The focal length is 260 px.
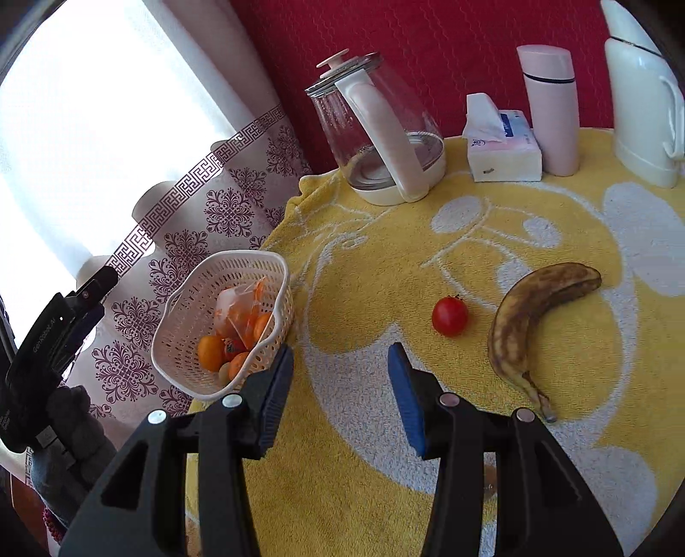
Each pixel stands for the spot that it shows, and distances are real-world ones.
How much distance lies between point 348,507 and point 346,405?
8.5 centimetres

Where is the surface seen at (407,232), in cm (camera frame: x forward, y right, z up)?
(28.1, 7.3, 5.4)

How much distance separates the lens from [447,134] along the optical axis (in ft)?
1.963

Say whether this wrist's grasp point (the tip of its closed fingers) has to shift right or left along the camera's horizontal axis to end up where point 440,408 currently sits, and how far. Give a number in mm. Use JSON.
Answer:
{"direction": "right", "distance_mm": 30}

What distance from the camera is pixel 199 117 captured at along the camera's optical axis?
506 millimetres

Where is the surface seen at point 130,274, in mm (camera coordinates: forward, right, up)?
(403, -420, 14)

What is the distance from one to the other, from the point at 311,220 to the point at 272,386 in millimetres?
335

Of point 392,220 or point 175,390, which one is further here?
point 175,390

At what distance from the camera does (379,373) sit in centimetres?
20.1

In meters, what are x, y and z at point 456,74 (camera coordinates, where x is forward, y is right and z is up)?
(0.464, 0.293, 0.525)

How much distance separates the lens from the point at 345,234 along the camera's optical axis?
329mm

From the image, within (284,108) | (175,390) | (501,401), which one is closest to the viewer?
(501,401)

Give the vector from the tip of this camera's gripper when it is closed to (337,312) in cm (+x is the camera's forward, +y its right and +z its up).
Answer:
(12.8, -0.4, 0.7)

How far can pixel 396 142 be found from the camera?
216mm

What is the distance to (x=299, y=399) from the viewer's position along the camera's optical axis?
216 mm

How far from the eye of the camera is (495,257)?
0.663 ft

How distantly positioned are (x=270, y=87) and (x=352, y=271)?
0.806 metres

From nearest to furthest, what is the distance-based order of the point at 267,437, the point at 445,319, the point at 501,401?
the point at 267,437, the point at 501,401, the point at 445,319

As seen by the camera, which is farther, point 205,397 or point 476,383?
point 205,397

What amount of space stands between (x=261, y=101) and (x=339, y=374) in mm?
820

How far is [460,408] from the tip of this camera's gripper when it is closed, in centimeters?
7.0

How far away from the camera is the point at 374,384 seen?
19.7cm

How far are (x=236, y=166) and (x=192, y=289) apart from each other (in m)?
0.467

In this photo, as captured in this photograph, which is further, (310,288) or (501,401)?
(310,288)

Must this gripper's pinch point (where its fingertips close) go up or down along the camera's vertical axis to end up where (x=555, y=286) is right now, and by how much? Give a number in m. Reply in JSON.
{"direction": "up", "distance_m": 0.033}

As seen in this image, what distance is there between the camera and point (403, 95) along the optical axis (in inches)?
10.21
